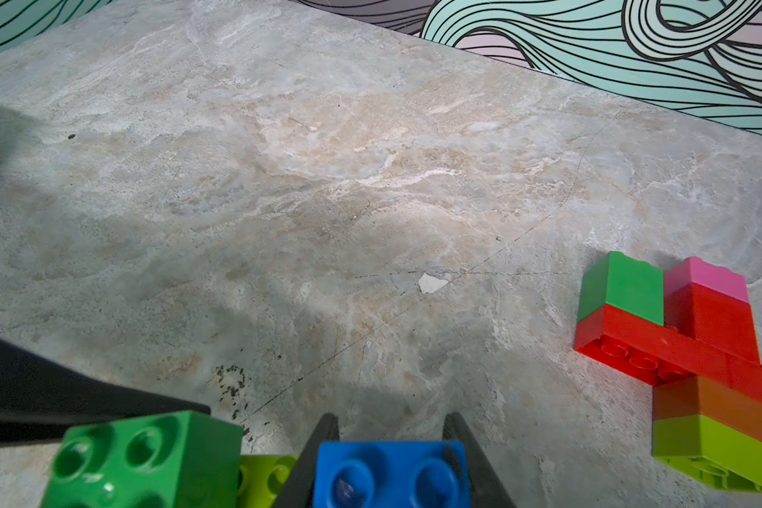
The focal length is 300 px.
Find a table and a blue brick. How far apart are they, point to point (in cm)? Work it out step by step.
Table: at (319, 178), depth ≈ 26.2 cm
Blue brick: at (391, 486), depth ≈ 6.2 cm
Offset across the image ≈ 12.2 cm
Depth offset = 26.2 − 6.2 = 20.0 cm
Total distance = √(offset across the image² + depth offset²) = √(12.2² + 20.0²) = 23.4 cm
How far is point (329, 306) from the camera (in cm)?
20.3
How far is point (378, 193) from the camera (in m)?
0.256
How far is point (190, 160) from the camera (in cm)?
26.4
